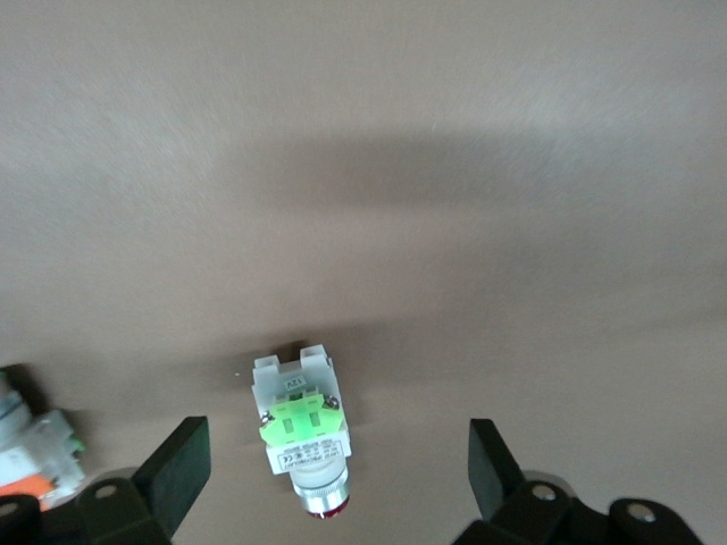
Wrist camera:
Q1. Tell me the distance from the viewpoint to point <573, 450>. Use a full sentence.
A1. The scene depth at point <573, 450> is 0.258 meters.

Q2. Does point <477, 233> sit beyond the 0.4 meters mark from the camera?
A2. nope

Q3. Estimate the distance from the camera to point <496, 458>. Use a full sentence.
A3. The picture puts point <496, 458> at a depth of 0.122 meters.

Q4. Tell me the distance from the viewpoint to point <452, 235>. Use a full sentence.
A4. Seen from the camera, point <452, 235> lies at a depth of 0.212 meters.

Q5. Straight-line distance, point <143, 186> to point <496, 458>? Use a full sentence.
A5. The distance separating point <143, 186> and point <496, 458> is roughly 0.170 meters.

